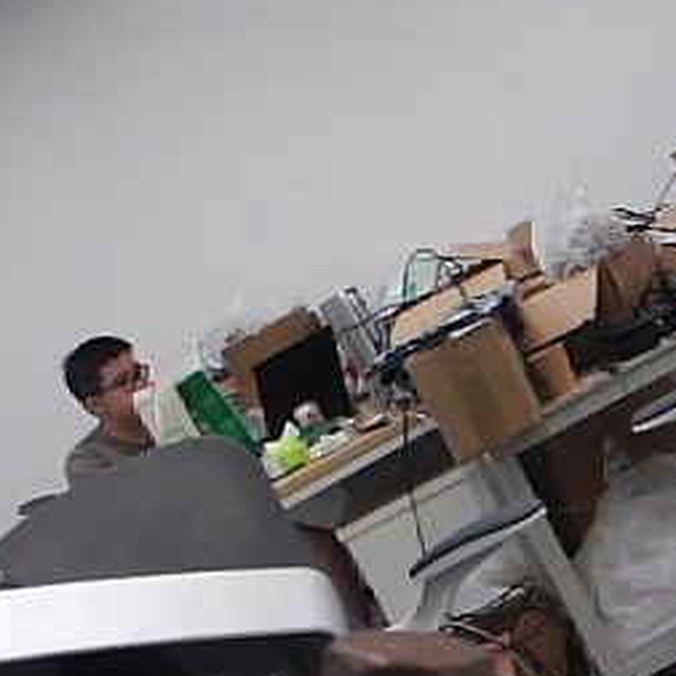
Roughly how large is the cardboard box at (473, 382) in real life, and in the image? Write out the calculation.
Physical size ≈ 21.9 cm
Opposite edges: (451, 337), (504, 442)
Size in the image = √((504 - 451)² + (442 - 337)²) = 118 px
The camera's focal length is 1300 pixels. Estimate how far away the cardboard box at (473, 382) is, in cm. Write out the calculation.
Distance = focal length × physical size / size in the image = 1300 × 21.9 / 118 = 241.3 cm
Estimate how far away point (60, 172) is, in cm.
360.7
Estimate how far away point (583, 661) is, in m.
2.666
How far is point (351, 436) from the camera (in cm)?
331.4
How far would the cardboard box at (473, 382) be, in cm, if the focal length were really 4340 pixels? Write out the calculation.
Distance = focal length × physical size / size in the image = 4340 × 21.9 / 118 = 805.5 cm
